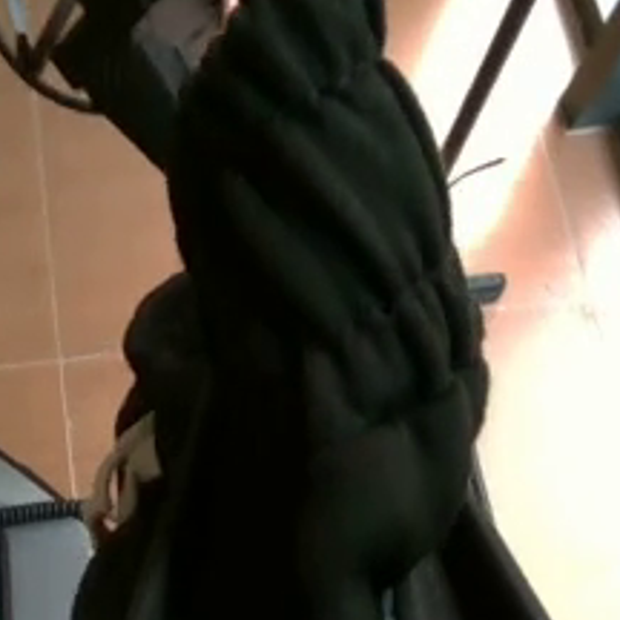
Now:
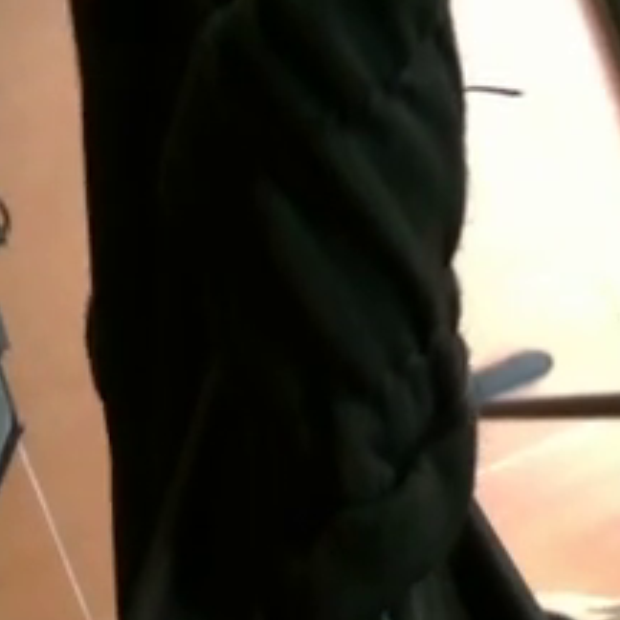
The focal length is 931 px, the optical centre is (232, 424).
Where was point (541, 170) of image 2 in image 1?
out of view
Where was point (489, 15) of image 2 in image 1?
[611, 455]
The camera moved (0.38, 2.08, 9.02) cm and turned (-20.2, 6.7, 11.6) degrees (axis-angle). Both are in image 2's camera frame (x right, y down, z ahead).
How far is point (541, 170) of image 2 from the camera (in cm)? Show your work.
Match in image 1: out of view, so can't triangulate
Estimated depth: about 126.7 cm
